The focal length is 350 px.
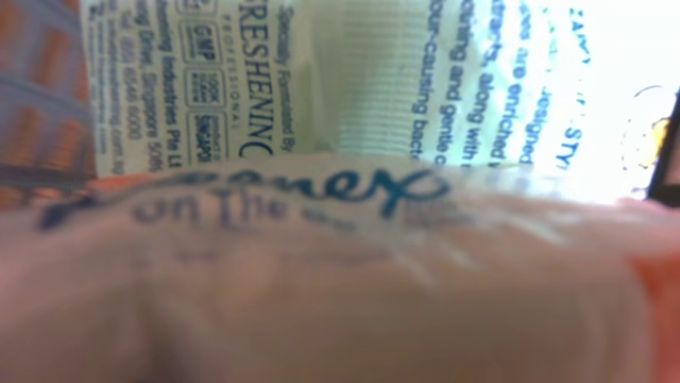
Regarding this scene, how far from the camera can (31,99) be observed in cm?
14.4

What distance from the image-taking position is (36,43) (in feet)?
0.457
